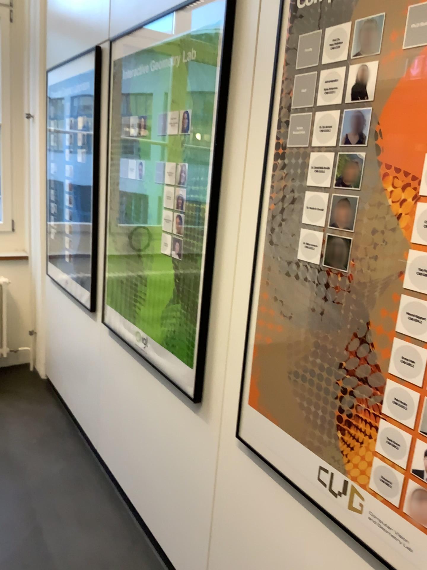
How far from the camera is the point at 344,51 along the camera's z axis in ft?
3.32

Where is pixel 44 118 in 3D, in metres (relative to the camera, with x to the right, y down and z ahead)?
(-1.12, -1.07, 3.19)

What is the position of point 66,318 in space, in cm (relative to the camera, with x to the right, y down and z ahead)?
(-93, 25, 305)

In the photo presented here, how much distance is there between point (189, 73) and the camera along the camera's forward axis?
62.2 inches

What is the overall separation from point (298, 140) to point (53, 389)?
2.89 meters

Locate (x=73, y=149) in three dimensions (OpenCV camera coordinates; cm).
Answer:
(-78, -72, 267)

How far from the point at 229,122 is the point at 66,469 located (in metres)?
2.03

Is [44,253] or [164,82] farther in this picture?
[44,253]

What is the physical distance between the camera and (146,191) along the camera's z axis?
187 centimetres

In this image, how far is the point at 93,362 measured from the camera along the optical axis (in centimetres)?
264

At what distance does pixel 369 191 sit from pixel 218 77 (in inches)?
26.8

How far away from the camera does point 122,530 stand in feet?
7.05

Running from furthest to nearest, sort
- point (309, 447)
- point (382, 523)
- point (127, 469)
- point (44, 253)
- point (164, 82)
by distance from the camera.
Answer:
point (44, 253) → point (127, 469) → point (164, 82) → point (309, 447) → point (382, 523)

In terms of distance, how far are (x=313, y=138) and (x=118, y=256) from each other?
131 cm

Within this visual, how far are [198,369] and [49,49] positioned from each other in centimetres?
244

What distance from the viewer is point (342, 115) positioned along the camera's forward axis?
103 cm

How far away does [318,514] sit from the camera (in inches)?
46.5

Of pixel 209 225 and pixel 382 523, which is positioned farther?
pixel 209 225

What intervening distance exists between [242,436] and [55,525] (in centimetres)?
126

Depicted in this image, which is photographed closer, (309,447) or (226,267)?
(309,447)

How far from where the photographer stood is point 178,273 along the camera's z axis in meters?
1.69

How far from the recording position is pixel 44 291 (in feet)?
11.5

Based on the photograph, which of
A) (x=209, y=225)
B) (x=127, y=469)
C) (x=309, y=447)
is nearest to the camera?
(x=309, y=447)
